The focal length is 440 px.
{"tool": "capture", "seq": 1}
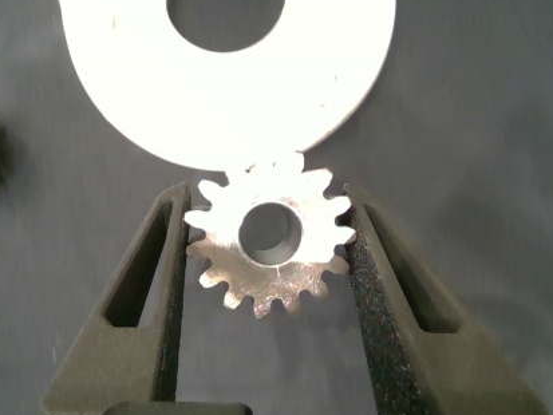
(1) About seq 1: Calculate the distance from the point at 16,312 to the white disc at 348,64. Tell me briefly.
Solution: Close to 18.0 centimeters.
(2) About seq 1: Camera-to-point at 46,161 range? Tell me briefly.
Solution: It's 18.1 centimeters away.
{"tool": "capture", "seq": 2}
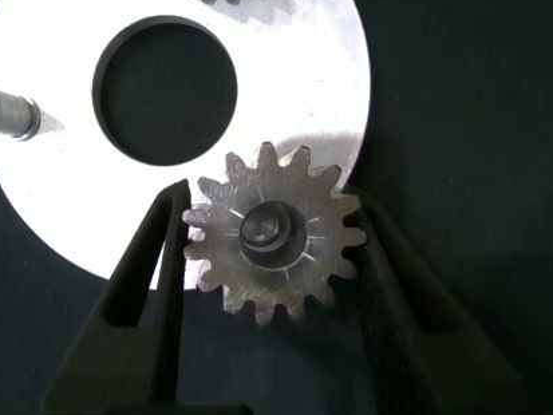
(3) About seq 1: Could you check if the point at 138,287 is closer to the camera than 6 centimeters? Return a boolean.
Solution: false
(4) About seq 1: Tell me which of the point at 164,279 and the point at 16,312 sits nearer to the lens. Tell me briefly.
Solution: Going with the point at 164,279.
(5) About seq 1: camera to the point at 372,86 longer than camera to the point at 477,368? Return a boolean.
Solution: true
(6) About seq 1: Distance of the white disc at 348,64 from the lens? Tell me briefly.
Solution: Around 18.3 centimeters.
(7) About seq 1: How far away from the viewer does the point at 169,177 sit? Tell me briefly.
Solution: Roughly 18.5 centimeters from the viewpoint.
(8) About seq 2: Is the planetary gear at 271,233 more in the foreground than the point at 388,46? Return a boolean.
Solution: true
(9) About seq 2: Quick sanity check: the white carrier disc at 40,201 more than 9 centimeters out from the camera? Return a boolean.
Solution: true
